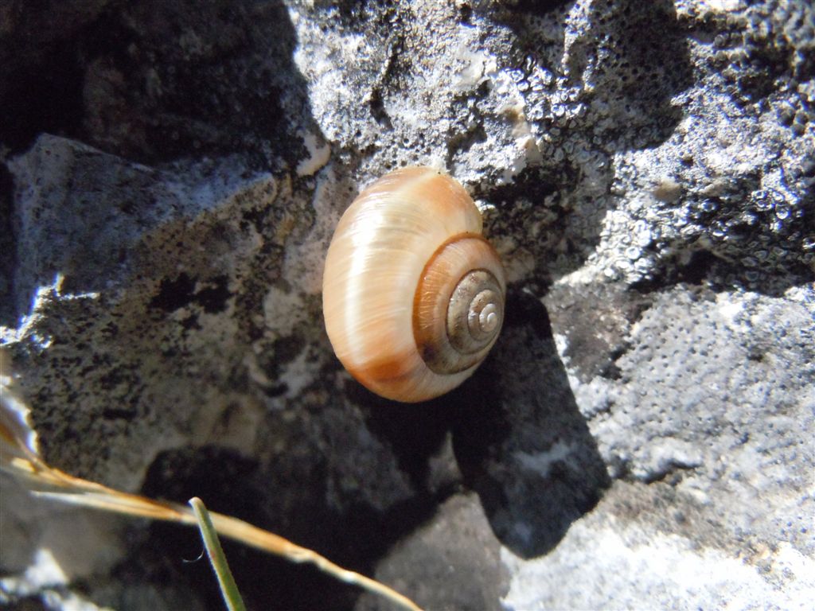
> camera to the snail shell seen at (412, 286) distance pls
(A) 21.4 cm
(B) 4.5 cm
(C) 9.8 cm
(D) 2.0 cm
(B)
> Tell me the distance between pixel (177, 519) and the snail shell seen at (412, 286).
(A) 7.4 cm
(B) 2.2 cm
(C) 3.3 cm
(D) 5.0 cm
(B)
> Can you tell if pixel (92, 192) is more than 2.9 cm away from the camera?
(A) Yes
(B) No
(A)
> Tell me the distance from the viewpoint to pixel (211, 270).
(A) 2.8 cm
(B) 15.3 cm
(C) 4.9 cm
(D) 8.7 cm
(C)
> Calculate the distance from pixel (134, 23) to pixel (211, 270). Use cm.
1.6 cm
